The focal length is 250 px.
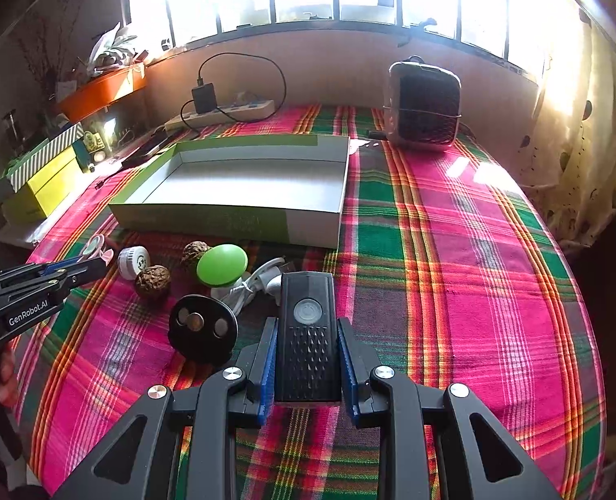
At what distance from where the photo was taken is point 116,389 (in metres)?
0.11

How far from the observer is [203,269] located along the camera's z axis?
14.6cm

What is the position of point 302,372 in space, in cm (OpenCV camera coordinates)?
(-0.2, 4.8, 9.0)

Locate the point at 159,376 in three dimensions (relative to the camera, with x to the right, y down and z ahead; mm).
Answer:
(-94, 79, 123)

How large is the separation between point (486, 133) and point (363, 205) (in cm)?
53.5

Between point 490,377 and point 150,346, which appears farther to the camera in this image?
point 150,346

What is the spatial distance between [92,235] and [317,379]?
1.057 ft

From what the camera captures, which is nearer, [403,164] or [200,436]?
[200,436]

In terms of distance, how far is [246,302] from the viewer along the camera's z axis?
0.519ft

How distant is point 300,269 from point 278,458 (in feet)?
0.41

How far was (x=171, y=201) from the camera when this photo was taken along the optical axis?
25.4cm

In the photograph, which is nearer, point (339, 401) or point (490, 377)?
point (339, 401)

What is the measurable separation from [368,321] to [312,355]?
6.6 cm

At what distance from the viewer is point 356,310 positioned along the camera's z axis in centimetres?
15.6

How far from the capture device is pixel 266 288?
5.96 inches

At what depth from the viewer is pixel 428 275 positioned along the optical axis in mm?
171

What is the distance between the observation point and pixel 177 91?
0.51 m
